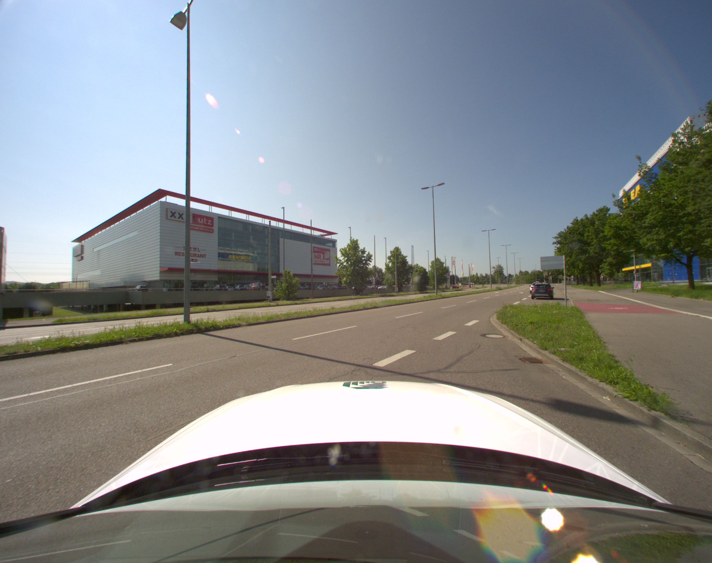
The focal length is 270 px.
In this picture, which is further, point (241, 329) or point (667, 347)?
point (241, 329)

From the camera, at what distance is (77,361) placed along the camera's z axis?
5816 mm

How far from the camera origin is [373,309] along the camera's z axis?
17.2m

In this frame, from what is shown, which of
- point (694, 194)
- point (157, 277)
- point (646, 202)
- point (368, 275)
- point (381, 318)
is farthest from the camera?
point (157, 277)

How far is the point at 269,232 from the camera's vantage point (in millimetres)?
32231

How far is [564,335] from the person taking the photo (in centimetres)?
694

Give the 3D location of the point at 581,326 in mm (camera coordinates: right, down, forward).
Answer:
(6675, 1387, 8061)

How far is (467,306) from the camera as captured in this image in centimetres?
1879

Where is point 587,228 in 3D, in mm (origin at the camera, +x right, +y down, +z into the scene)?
(43089, -9612, 50686)

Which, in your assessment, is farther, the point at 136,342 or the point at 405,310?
the point at 405,310

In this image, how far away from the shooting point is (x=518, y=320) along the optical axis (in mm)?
9704

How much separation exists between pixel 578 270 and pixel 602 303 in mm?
57592

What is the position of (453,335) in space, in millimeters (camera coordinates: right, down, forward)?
(2782, 1664, 8046)

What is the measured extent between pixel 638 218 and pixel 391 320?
30125mm

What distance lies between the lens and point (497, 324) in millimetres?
10066

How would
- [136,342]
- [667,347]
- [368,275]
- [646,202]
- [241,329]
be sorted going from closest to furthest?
[667,347]
[136,342]
[241,329]
[646,202]
[368,275]

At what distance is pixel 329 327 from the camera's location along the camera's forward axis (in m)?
9.85

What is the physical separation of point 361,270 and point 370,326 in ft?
125

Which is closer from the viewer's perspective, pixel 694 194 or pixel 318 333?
pixel 318 333

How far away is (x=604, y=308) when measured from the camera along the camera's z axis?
48.9ft

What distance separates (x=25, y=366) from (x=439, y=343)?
9.13 metres

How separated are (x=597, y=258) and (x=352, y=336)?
6178cm

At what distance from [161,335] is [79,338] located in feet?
6.19
